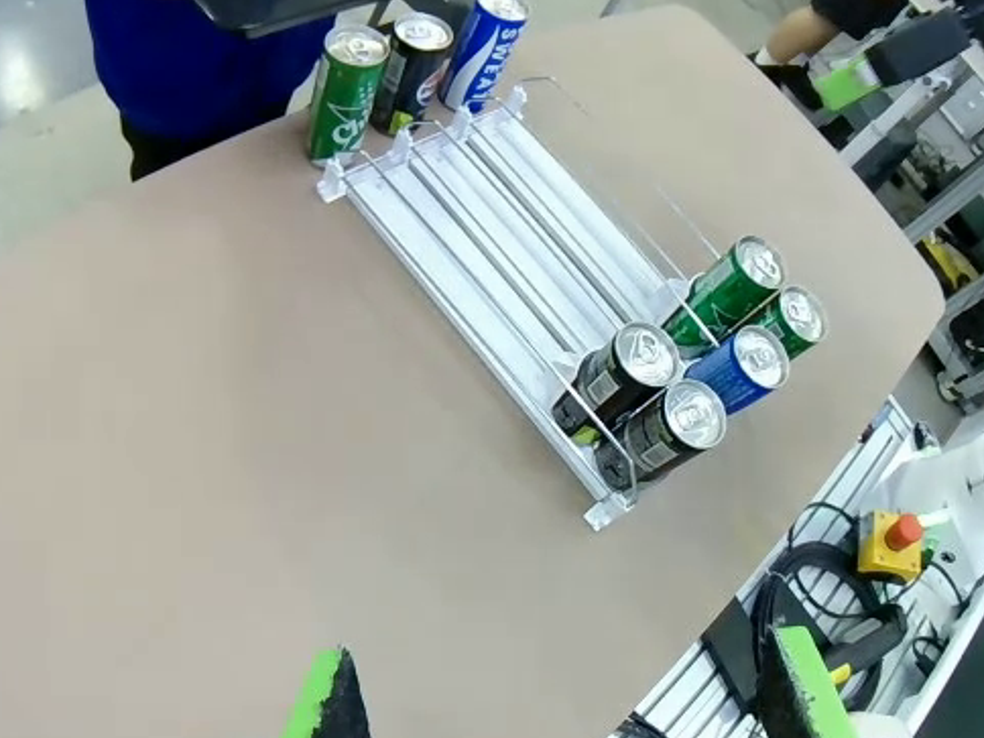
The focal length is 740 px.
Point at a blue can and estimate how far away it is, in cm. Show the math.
Location: (747, 366)
Endpoints: (723, 344), (764, 397)
Span in pixels = √((764 - 723)² + (397 - 344)²) = 67 px
Real span ≈ 5.0 cm
Distance from the camera = focal length · real span / span in pixels = 740 · 5.0 / 67 = 55.2 cm
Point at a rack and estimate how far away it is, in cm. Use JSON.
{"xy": [531, 265], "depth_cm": 64.6}
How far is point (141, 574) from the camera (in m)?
0.457
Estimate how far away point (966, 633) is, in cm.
84.0
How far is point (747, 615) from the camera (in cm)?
79.2
